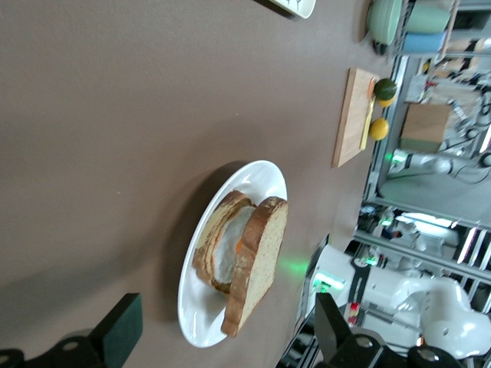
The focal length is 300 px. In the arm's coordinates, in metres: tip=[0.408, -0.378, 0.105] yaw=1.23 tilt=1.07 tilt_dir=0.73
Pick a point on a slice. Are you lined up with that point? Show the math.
Slice: at (253, 276)
Spot straight below the gripper: (103, 234)
Offset right in the image ≈ 0.100 m
Offset up in the image ≈ -0.097 m
Image right, in the arm's axes = (cos(yaw), sin(yaw)) = (cos(1.23), sin(1.23)) = (0.334, 0.942)
Image up, in the arm's axes = (-sin(yaw), cos(yaw)) = (-0.942, 0.334)
Move = offset right × image right + offset up × image up = 0.100 × (0.334, 0.942) + (-0.097) × (-0.942, 0.334) = (0.125, 0.062) m
Target = tip + move = (0.408, -0.378) + (0.125, 0.062) = (0.533, -0.316) m
Distance to move = √(0.125² + 0.062²) = 0.140 m
Lined up (within 0.02 m)? 0.140 ≥ 0.02, so no
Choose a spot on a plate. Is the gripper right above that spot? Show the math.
Plate: at (259, 179)
Spot straight below the gripper: (103, 234)
Offset right in the image ≈ 0.187 m
Offset up in the image ≈ -0.036 m (measured parallel to the ground, though from here the point appears above the landing spot)
Image right, in the arm's axes = (cos(yaw), sin(yaw)) = (cos(1.23), sin(1.23)) = (0.334, 0.942)
Image up, in the arm's axes = (-sin(yaw), cos(yaw)) = (-0.942, 0.334)
Move = offset right × image right + offset up × image up = 0.187 × (0.334, 0.942) + (-0.036) × (-0.942, 0.334) = (0.096, 0.164) m
Target = tip + move = (0.408, -0.378) + (0.096, 0.164) = (0.504, -0.214) m
Distance to move = √(0.096² + 0.164²) = 0.190 m
Lined up (within 0.02 m)? 0.190 ≥ 0.02, so no
